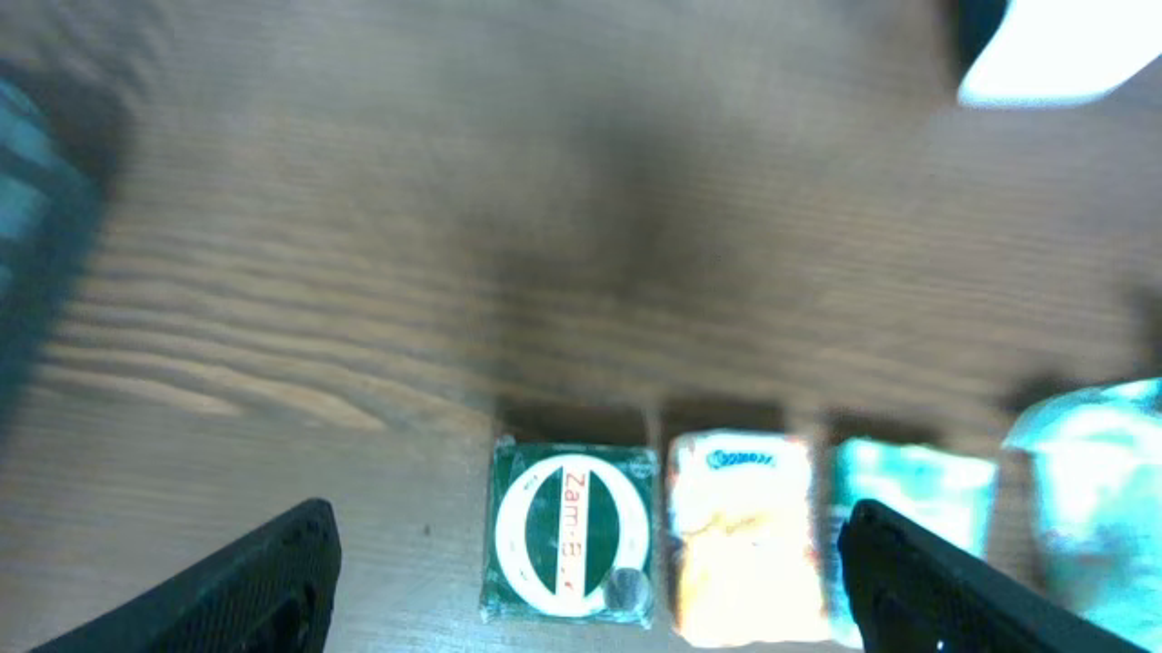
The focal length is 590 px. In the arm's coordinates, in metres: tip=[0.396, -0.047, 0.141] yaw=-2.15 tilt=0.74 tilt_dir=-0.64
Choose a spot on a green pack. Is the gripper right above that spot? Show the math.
Green pack: pixel (571, 497)
Going straight down, the gripper lands at: (560, 513)
Offset right in the picture ≈ 0.003 m
Offset up in the picture ≈ 0.006 m
Picture right, in the arm's axes = (cos(yaw), sin(yaw)) = (cos(-2.15), sin(-2.15)) = (-0.547, -0.837)
Picture up, in the arm's axes = (-sin(yaw), cos(yaw)) = (0.837, -0.547)
Move = offset right × picture right + offset up × picture up = 0.003 × (-0.547, -0.837) + 0.006 × (0.837, -0.547) = (0.003, -0.006) m
New position = tip + move = (0.396, -0.047) + (0.003, -0.006) = (0.399, -0.053) m
Distance to move = √(0.003² + (-0.006)²) = 0.007 m
Lined up (within 0.02 m)? 0.007 < 0.02, so yes
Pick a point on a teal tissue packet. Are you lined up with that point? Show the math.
Teal tissue packet: pixel (934, 483)
Going straight down, the gripper lands at: (560, 513)
Offset right in the picture ≈ 0.139 m
Offset up in the picture ≈ 0.012 m
Picture right, in the arm's axes = (cos(yaw), sin(yaw)) = (cos(-2.15), sin(-2.15)) = (-0.547, -0.837)
Picture up, in the arm's axes = (-sin(yaw), cos(yaw)) = (0.837, -0.547)
Move = offset right × picture right + offset up × picture up = 0.139 × (-0.547, -0.837) + 0.012 × (0.837, -0.547) = (-0.066, -0.123) m
New position = tip + move = (0.396, -0.047) + (-0.066, -0.123) = (0.330, -0.170) m
Distance to move = √((-0.066)² + (-0.123)²) = 0.140 m
Lined up (within 0.02 m)? 0.140 ≥ 0.02, so no
